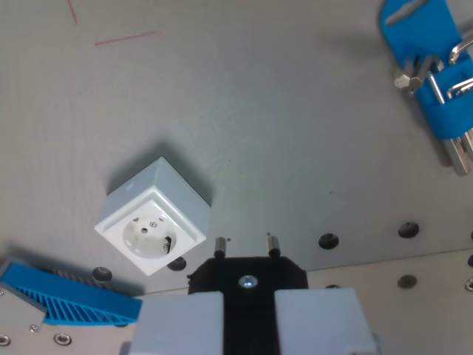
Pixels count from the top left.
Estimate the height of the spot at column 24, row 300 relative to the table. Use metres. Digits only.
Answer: 0.039
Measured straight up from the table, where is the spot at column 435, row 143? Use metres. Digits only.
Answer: 0.000
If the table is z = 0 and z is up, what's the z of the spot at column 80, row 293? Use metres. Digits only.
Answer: 0.020
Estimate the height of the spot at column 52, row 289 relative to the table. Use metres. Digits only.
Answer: 0.026
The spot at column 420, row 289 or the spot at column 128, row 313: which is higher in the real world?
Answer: spot at column 128, row 313
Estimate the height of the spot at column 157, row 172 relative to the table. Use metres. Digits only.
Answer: 0.025
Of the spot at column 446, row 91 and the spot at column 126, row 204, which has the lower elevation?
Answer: spot at column 446, row 91
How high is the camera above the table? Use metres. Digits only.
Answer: 0.325
